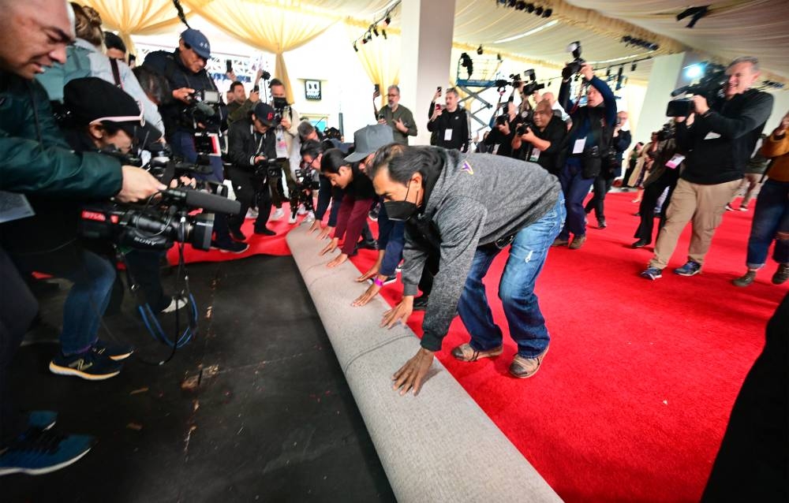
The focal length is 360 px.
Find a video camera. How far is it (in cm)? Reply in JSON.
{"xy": [162, 211], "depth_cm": 129.7}
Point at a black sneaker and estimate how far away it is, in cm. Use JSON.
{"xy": [85, 366], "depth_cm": 160.7}
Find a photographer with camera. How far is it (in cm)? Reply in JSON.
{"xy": [712, 164], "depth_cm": 228.4}
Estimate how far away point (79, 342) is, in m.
1.593
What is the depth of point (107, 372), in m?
1.619
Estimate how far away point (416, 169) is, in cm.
122.9
